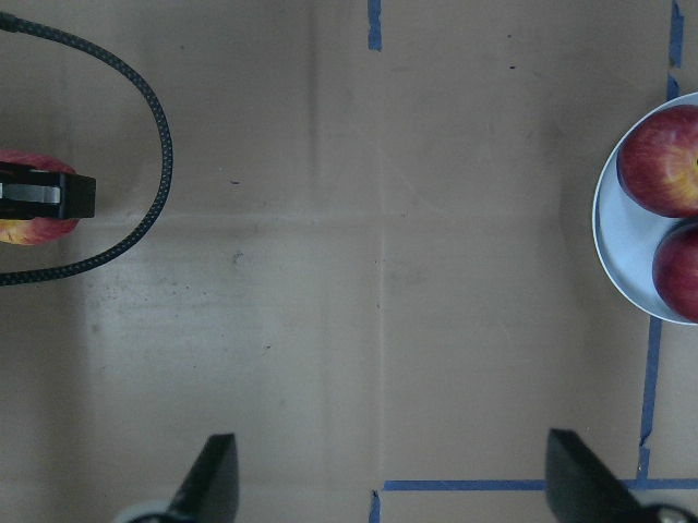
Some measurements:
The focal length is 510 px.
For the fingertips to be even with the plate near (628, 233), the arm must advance 25.5 cm.
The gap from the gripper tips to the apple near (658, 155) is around 29.6 cm.
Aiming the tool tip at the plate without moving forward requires 20.9 cm right and 5.6 cm up.
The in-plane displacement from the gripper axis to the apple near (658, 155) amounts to 19.4 cm right and 11.1 cm up.
